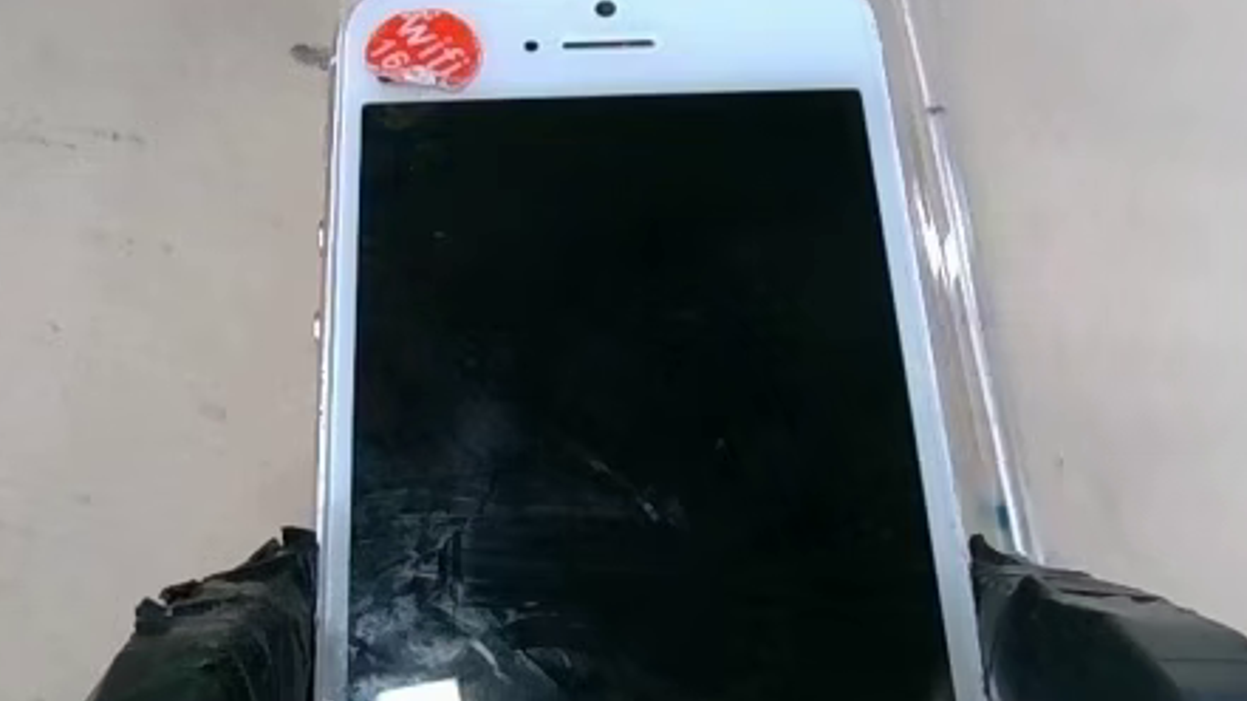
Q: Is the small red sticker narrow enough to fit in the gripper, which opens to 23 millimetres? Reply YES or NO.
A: YES
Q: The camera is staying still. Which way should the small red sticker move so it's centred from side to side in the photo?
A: right
